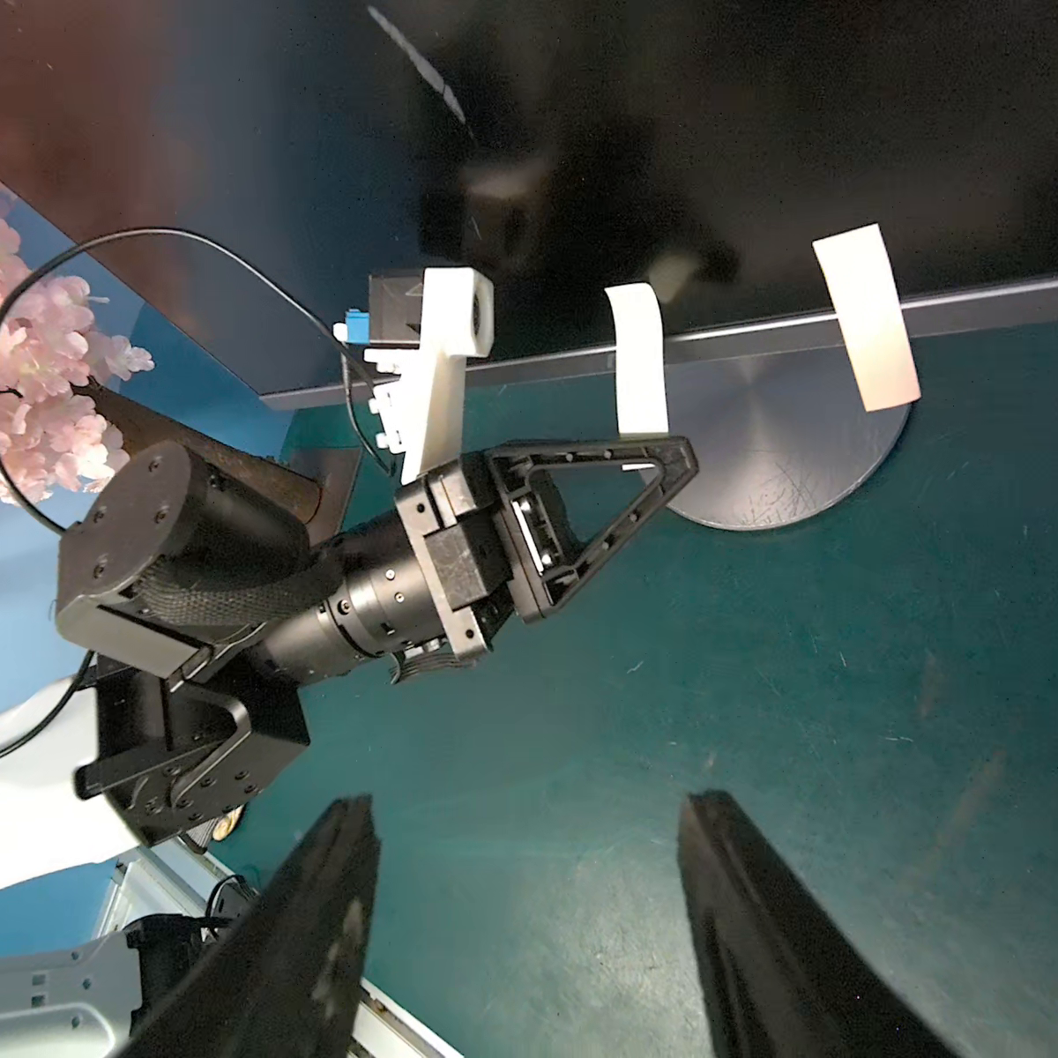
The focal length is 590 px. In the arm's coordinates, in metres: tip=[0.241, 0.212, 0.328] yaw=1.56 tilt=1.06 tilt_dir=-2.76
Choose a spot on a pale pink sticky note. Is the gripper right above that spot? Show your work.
Pale pink sticky note: at (853, 255)
Where the gripper would land: (841, 835)
Error right in the picture ≈ 0.072 m
Error up in the picture ≈ 0.162 m
Picture right, in the arm's axes = (cos(yaw), sin(yaw)) = (cos(1.56), sin(1.56)) = (0.011, 1.000)
Picture up, in the arm's axes = (-sin(yaw), cos(yaw)) = (-1.000, 0.011)
Move = error right × picture right + error up × picture up = 0.072 × (0.011, 1.000) + 0.162 × (-1.000, 0.011) = (-0.161, 0.074) m
New position = tip + move = (0.241, 0.212) + (-0.161, 0.074) = (0.080, 0.286) m
Length of the move = √((-0.161)² + 0.074²) = 0.177 m
Lined up (within 0.02 m)? 0.177 ≥ 0.02, so no
